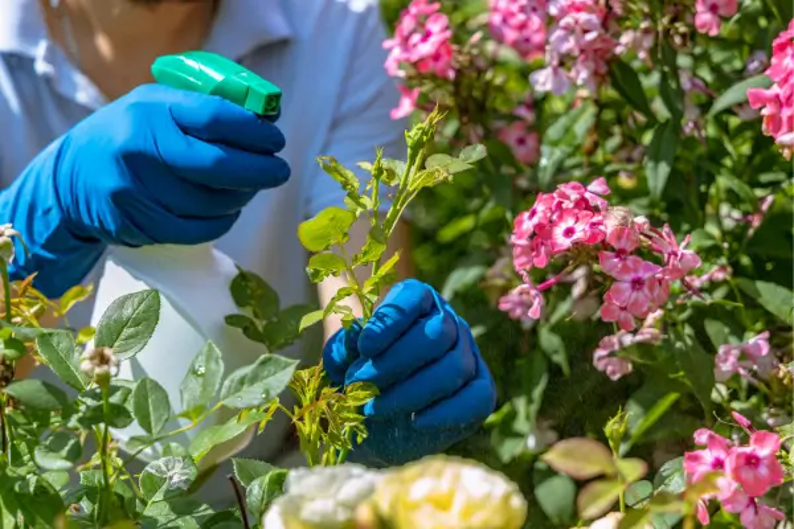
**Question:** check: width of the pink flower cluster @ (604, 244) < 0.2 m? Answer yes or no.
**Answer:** Yes

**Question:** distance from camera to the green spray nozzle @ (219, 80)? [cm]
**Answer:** 113.2 cm

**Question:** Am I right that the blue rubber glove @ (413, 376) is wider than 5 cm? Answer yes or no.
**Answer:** Yes

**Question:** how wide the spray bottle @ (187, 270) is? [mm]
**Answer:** 79 mm

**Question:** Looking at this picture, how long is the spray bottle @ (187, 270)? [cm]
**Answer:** 24.9 cm

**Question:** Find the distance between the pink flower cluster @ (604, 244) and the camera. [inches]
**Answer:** 42.3 in

